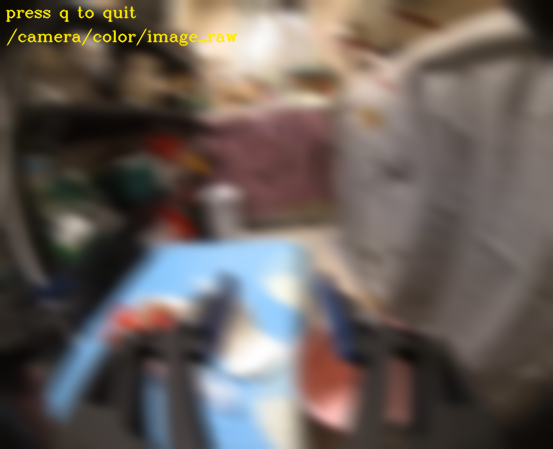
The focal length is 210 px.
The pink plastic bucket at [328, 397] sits seventeen inches from the camera.
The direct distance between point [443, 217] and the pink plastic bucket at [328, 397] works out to twenty-one inches.
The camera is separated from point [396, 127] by sixteen inches.
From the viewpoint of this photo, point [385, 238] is twenty-three inches away.
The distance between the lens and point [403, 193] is eighteen inches.
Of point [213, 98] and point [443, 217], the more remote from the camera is point [213, 98].
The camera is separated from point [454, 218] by eleven inches.
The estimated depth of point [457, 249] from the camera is eleven inches.
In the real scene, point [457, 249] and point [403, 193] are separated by eight inches, point to point.
